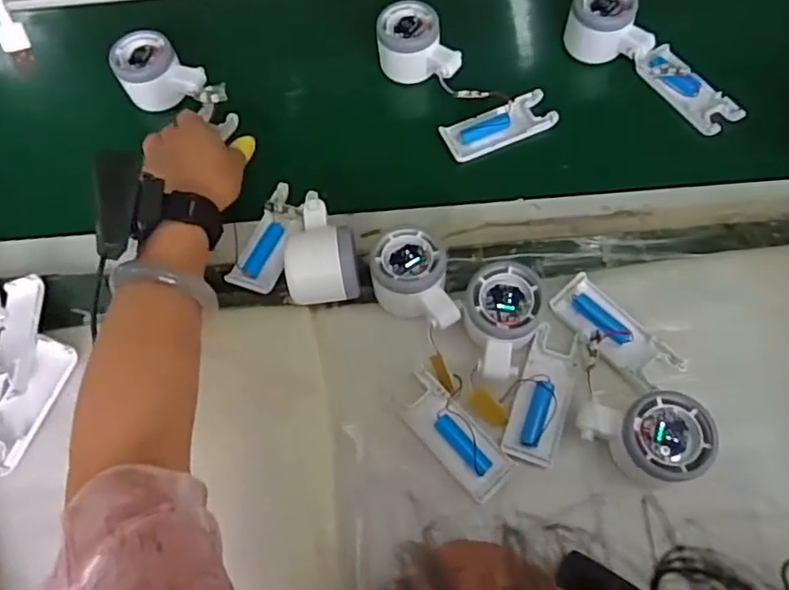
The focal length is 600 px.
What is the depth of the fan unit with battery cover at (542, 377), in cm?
44.0
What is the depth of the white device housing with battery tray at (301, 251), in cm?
49.1
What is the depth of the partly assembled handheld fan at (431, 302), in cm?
44.7
